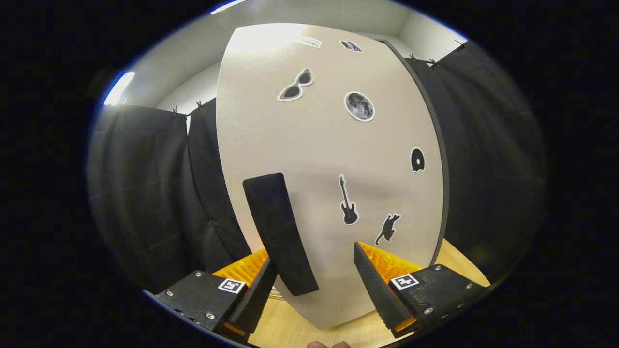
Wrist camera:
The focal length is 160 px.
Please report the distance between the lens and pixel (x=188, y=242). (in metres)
Roughly 0.712 metres
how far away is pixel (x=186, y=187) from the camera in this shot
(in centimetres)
Roughly 79.6 centimetres
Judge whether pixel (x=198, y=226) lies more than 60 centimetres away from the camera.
Yes
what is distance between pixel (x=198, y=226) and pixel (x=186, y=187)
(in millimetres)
Roughly 305 millimetres
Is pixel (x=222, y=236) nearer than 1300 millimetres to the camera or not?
Yes
